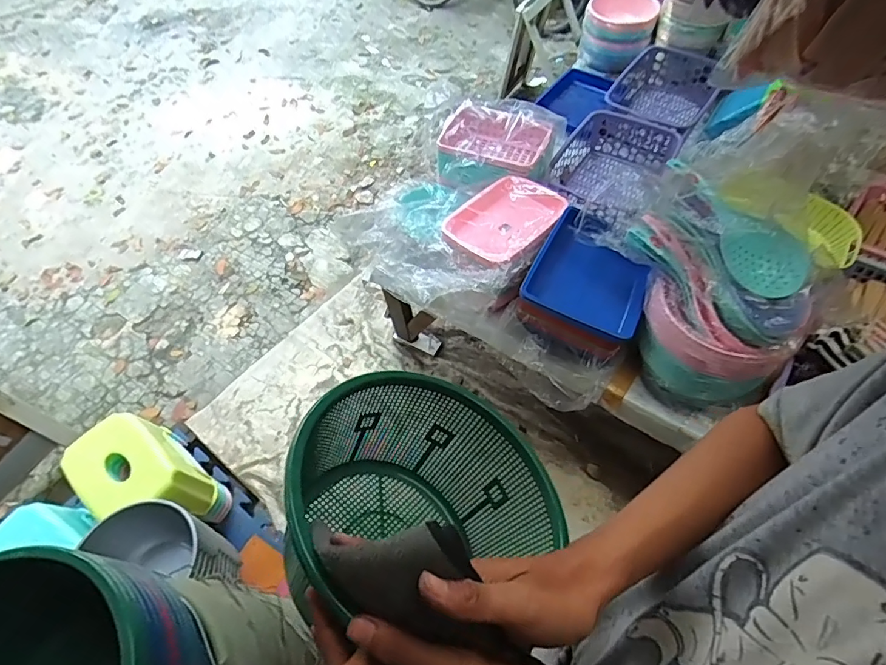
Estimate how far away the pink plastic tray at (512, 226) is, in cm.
129.9
